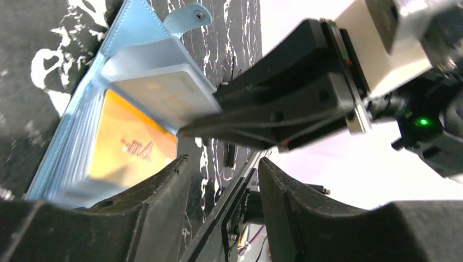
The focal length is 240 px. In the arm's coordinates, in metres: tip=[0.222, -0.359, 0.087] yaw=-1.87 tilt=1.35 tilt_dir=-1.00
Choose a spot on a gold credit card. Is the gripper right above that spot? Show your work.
Gold credit card: at (135, 147)
Where the gripper would land: (144, 156)
Error right in the picture ≈ -0.009 m
Error up in the picture ≈ 0.008 m
Picture right, in the arm's axes = (cos(yaw), sin(yaw)) = (cos(-1.87), sin(-1.87)) = (-0.295, -0.956)
Picture up, in the arm's axes = (-sin(yaw), cos(yaw)) = (0.956, -0.295)
Move = error right × picture right + error up × picture up = -0.009 × (-0.295, -0.956) + 0.008 × (0.956, -0.295) = (0.010, 0.006) m
New position = tip + move = (0.222, -0.359) + (0.010, 0.006) = (0.232, -0.353) m
Distance to move = √(0.010² + 0.006²) = 0.012 m
Lined up (within 0.02 m)? 0.012 < 0.02, so yes
